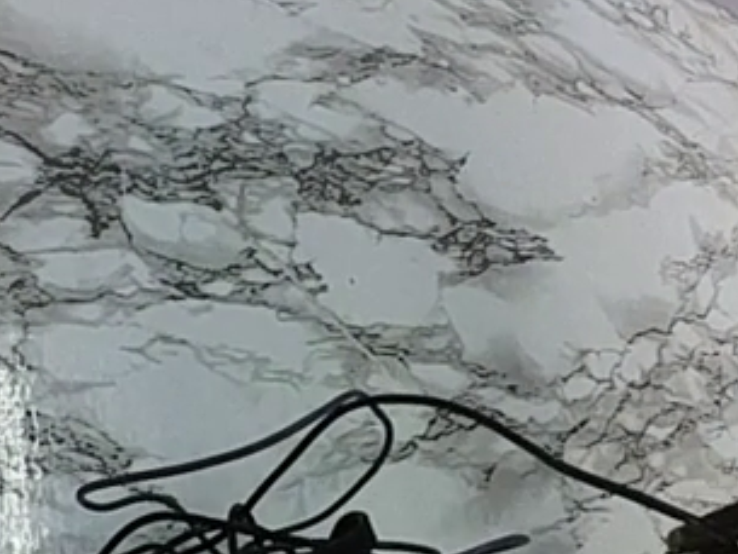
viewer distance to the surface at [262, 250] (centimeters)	25
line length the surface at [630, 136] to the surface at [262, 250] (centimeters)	26
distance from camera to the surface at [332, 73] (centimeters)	31
